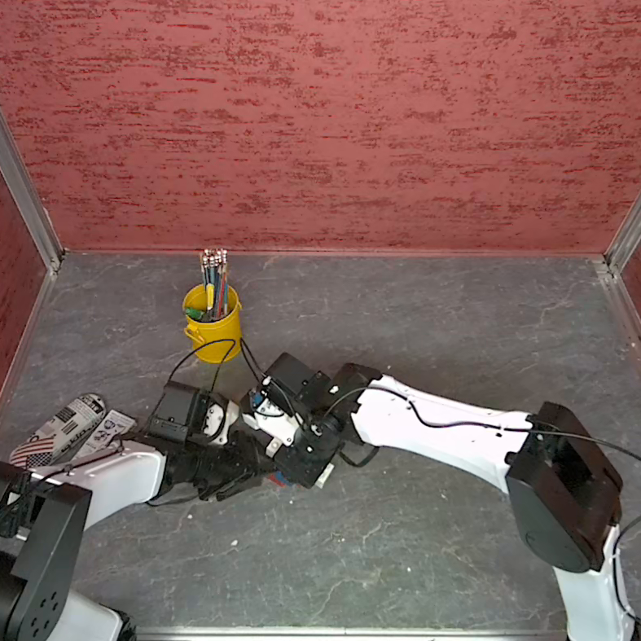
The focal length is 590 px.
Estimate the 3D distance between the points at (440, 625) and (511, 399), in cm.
39.7
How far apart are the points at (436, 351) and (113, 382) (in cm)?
58.5
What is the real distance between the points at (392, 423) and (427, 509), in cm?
36.8
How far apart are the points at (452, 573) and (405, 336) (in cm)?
42.2
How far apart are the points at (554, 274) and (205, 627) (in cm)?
91.5
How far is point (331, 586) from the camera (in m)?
0.827
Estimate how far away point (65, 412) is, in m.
0.964
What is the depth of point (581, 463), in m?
0.524
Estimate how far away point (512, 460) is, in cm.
50.8
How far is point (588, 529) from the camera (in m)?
0.509
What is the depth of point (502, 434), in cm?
53.2
